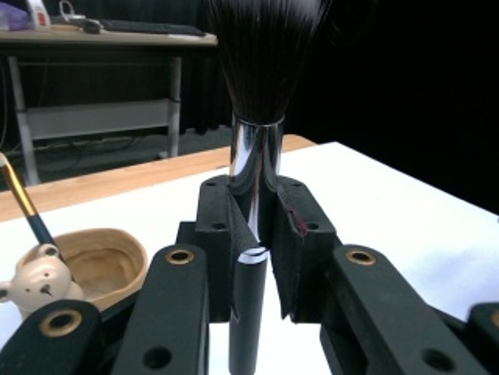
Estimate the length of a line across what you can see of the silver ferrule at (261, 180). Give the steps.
Real size ≈ 1.3 cm
Endpoints: (232, 179), (277, 182)
Apparent size = √((277 - 232)² + (182 - 179)²) = 45 px
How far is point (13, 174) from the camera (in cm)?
20.7
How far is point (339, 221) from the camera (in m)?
0.421
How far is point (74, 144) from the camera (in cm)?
210.6
